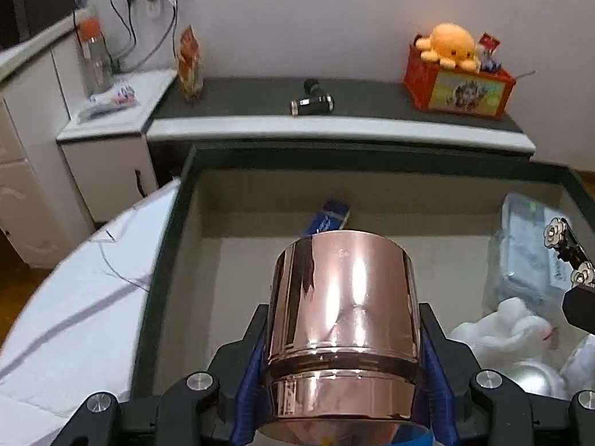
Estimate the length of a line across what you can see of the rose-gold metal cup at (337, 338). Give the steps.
True size: about 3.9 cm
Edges: (266, 338), (420, 338)
Size in the image = 420 - 266 = 154 px
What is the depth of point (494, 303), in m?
0.203
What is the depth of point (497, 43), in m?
1.074
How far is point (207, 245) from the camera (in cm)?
21.6
